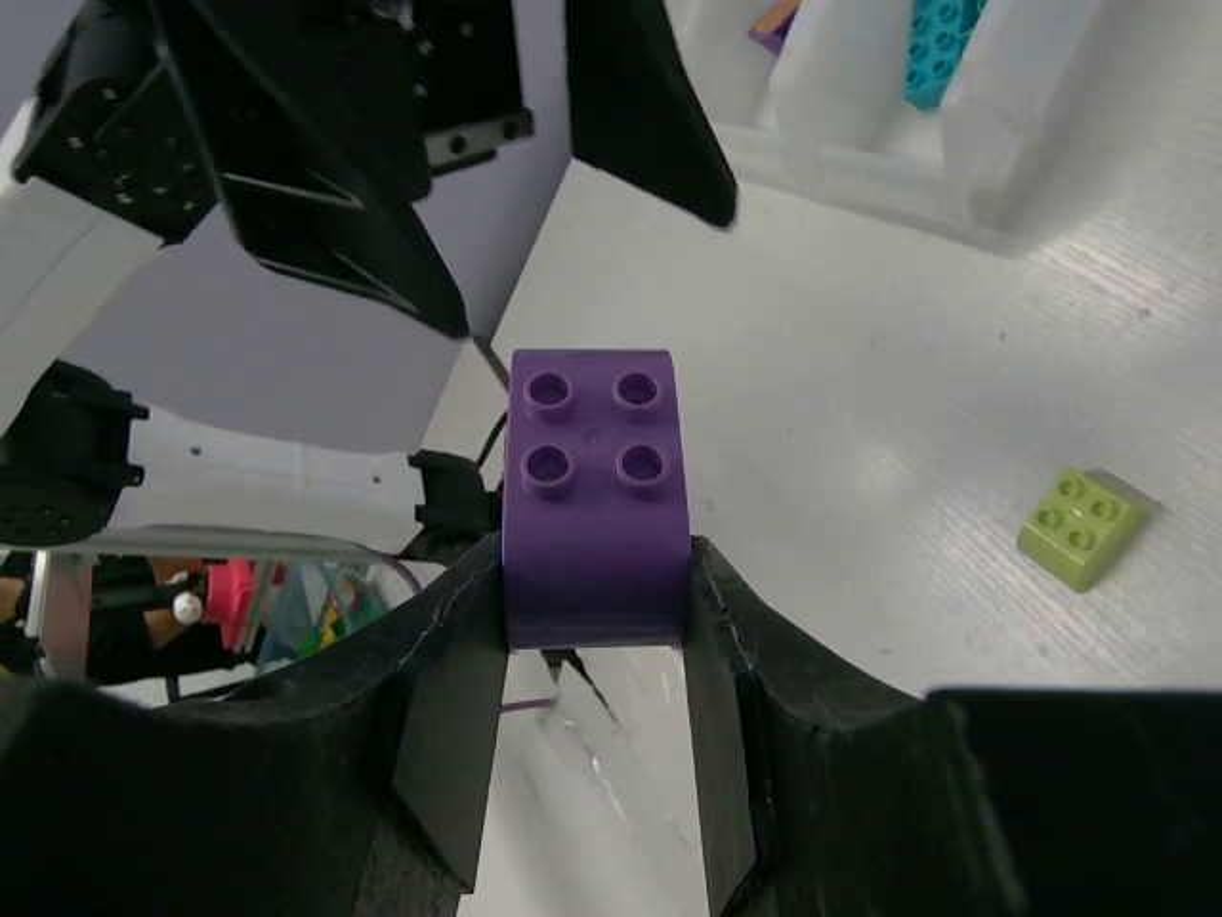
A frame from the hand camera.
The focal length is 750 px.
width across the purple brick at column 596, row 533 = 3 cm.
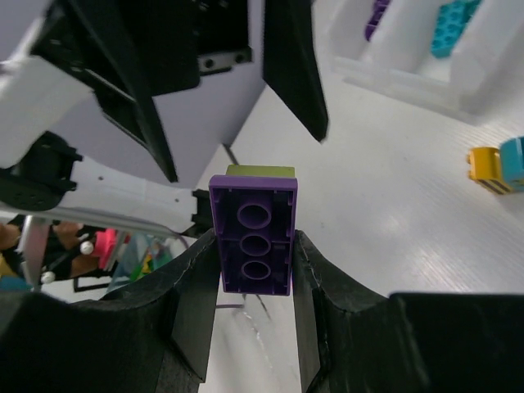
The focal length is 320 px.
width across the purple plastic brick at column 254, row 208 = 3 cm.
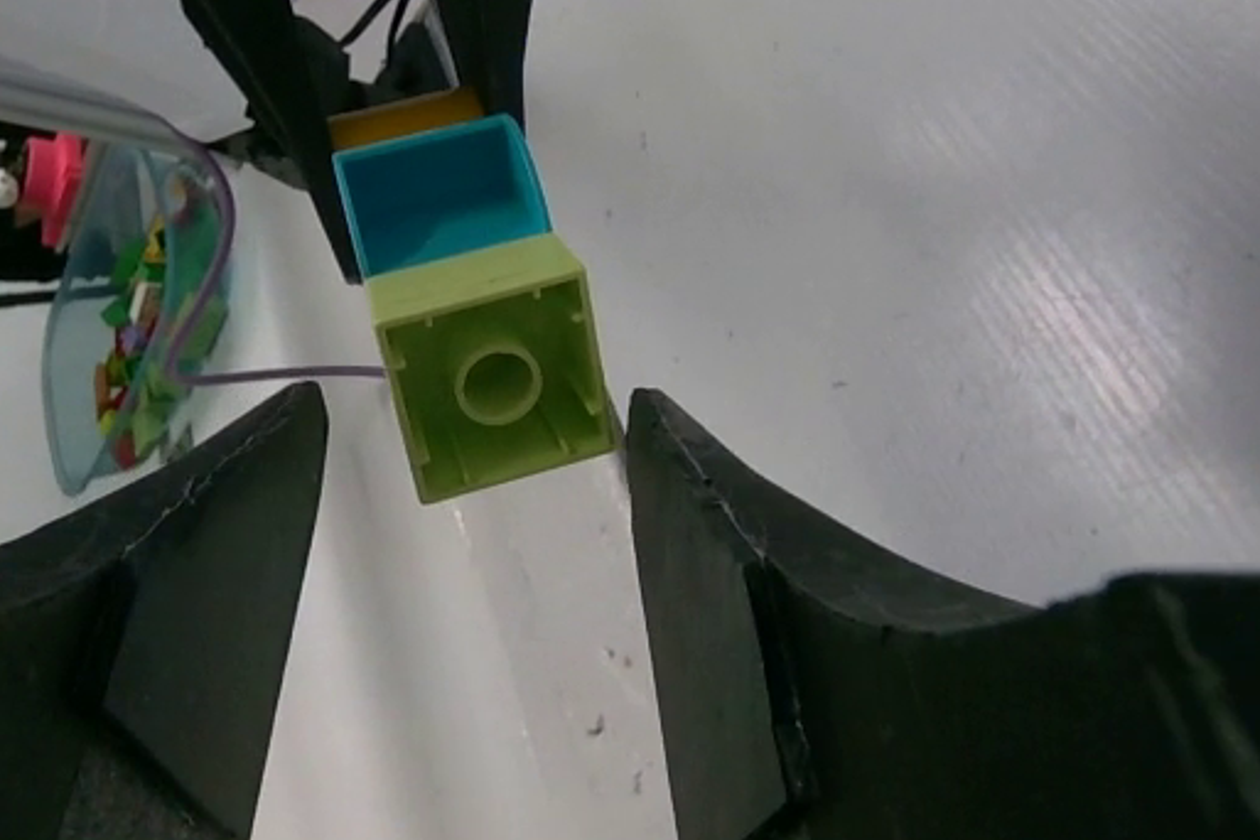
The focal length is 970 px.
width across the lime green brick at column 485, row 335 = 3 cm.
